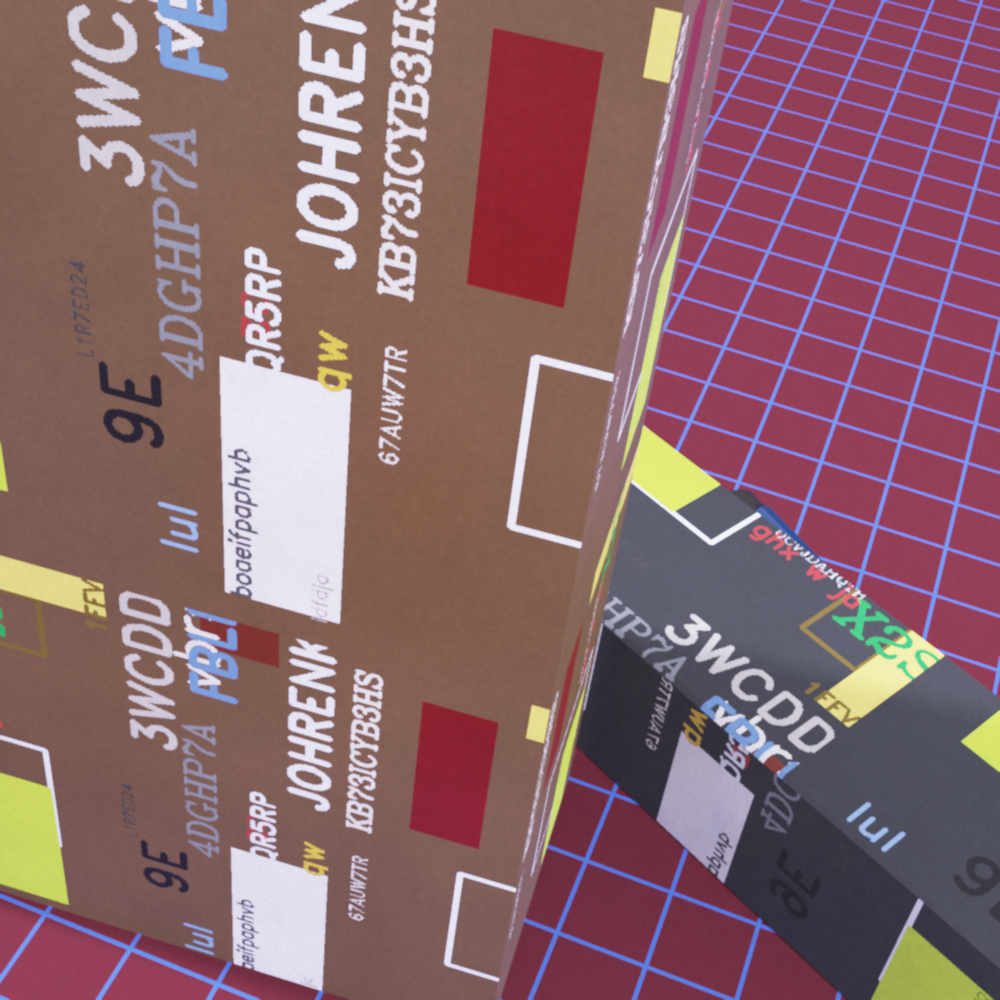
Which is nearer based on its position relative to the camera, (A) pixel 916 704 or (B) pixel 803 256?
(A) pixel 916 704

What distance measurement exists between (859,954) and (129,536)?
14.1cm

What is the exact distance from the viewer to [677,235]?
20.6cm

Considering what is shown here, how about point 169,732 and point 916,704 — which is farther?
point 916,704

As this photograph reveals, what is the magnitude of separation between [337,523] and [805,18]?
16.28 inches

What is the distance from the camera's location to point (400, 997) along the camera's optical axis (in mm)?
257

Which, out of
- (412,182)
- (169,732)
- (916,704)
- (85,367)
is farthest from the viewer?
(916,704)

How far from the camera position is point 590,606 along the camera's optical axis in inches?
9.00

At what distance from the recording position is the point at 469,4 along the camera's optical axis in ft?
0.469

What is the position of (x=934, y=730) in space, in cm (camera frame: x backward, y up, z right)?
(-27.0, -3.9, 7.3)

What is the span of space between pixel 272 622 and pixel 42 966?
0.094 m

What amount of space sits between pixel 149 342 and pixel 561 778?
12.5 centimetres

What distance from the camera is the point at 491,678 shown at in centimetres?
20.1

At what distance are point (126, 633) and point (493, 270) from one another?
8.4cm

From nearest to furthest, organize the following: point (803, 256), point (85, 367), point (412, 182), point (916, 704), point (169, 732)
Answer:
1. point (412, 182)
2. point (85, 367)
3. point (169, 732)
4. point (916, 704)
5. point (803, 256)

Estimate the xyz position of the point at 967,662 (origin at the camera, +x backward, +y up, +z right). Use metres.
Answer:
(-0.333, -0.034, 0.097)

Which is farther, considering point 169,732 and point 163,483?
point 169,732

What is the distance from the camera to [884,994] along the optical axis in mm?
263

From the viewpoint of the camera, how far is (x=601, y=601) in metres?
0.253

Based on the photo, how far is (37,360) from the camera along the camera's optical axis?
187 mm

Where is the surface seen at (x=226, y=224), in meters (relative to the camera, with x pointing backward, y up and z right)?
(-0.166, 0.029, -0.028)

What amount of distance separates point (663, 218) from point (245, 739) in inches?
3.79

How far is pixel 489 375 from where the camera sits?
17.0 cm
